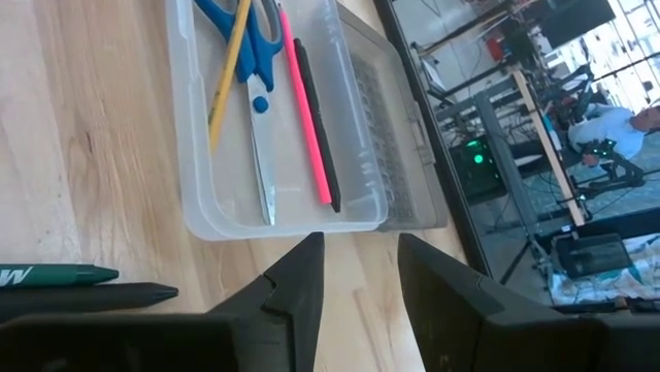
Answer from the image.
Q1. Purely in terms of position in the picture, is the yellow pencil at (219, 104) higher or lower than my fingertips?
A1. higher

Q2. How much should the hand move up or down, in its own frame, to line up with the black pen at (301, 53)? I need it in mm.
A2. up: 63 mm

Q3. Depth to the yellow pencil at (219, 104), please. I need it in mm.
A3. 186 mm

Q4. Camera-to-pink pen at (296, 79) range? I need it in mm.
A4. 253 mm

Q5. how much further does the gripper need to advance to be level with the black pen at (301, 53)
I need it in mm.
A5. 187 mm

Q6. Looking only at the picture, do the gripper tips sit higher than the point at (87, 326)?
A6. yes

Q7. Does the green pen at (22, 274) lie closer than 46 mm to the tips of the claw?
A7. no

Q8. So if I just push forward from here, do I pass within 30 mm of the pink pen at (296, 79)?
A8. no

